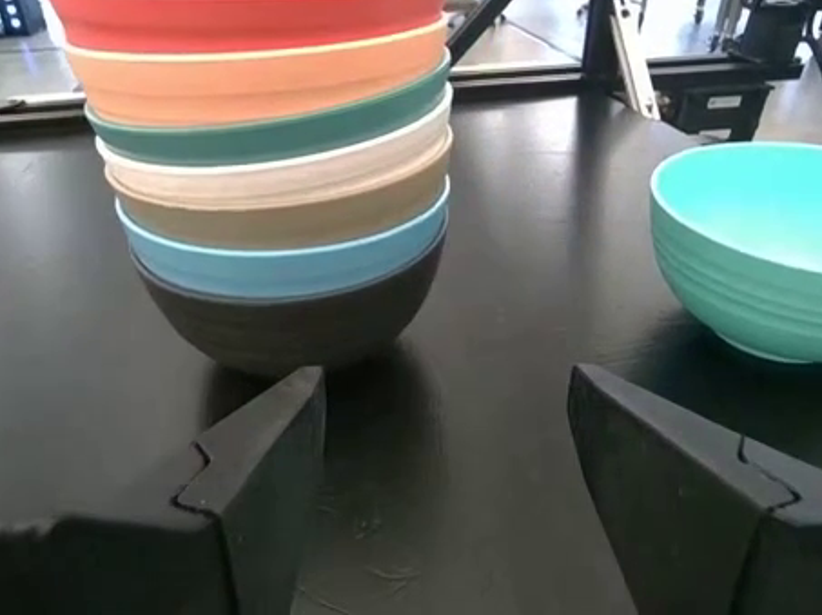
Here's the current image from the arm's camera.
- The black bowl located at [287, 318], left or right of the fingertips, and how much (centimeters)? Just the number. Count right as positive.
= -5.1
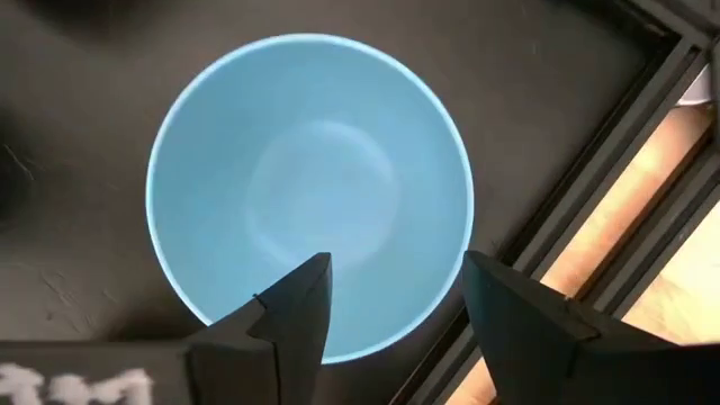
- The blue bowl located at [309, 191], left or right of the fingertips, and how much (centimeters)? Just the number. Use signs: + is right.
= -4.5
